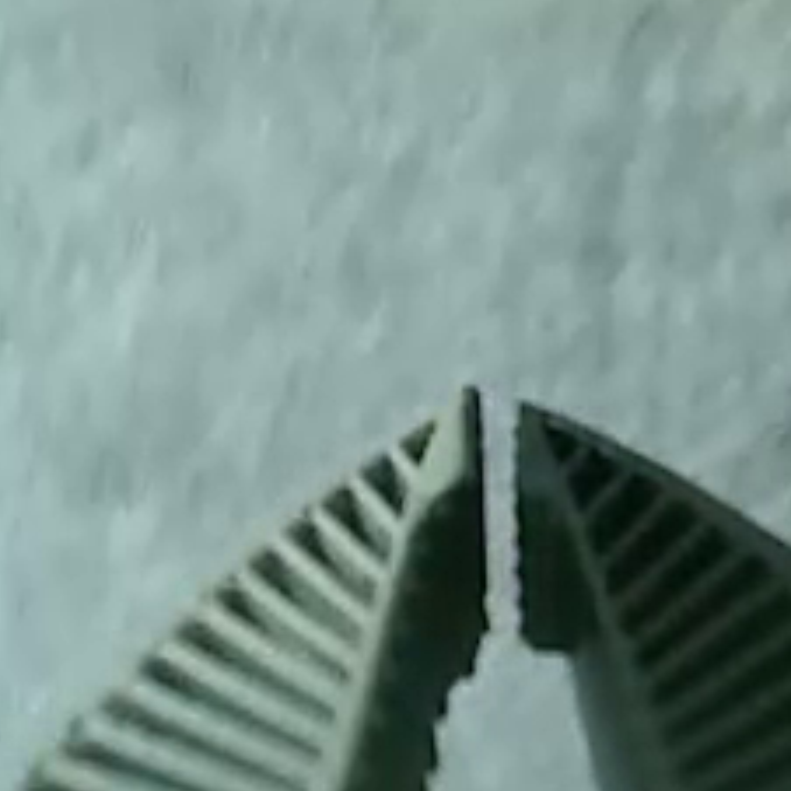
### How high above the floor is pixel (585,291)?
Around 0 millimeters.

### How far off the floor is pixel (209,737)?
Around 87 millimeters.

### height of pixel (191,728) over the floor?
Around 87 millimeters.

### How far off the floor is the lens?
Around 173 millimeters.

